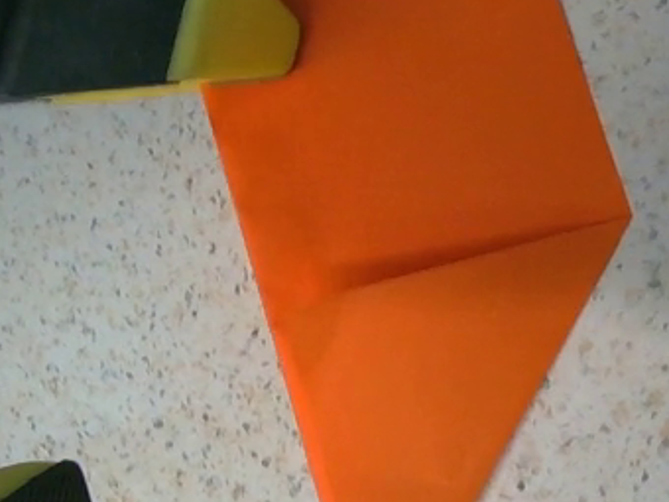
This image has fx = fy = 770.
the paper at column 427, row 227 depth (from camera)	20.1cm
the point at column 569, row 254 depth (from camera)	18.4cm
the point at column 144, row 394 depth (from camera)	26.7cm
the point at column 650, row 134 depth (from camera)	17.6cm
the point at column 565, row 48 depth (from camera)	19.0cm
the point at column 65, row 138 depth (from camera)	30.6cm
